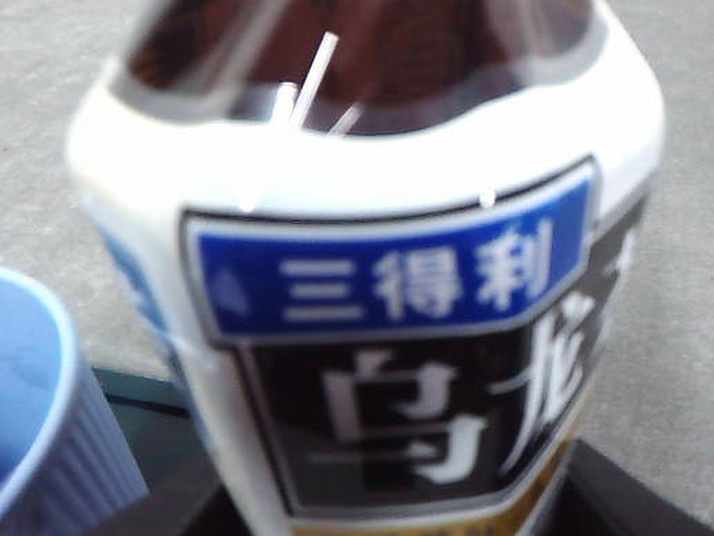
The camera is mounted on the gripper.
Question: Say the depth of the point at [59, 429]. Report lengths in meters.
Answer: 0.105 meters, roughly.

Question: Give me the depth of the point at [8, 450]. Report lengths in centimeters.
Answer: Somewhere near 16.8 centimeters.

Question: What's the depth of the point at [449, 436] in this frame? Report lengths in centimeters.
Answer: Around 6.2 centimeters.

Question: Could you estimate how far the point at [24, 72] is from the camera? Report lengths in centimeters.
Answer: The camera is 44.2 centimeters from the point at [24, 72].

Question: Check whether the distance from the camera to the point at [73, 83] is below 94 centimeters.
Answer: yes

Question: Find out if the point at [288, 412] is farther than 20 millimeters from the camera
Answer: yes

